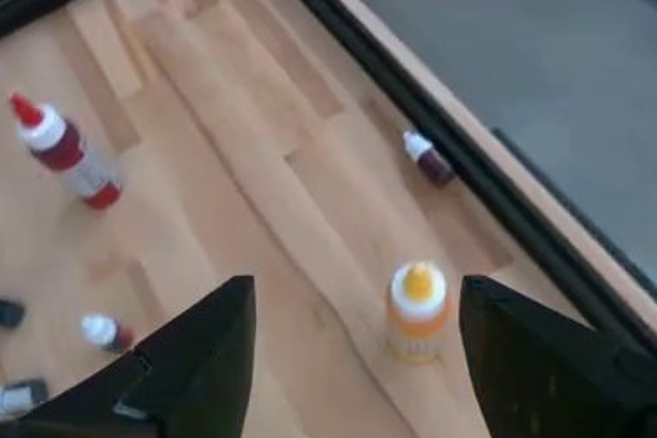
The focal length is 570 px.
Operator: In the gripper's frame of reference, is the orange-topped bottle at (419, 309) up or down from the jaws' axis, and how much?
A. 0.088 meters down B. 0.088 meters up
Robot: A.
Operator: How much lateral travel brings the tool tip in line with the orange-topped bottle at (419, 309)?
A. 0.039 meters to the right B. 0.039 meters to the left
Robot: A.
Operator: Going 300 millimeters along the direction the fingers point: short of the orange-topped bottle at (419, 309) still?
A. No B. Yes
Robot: A.
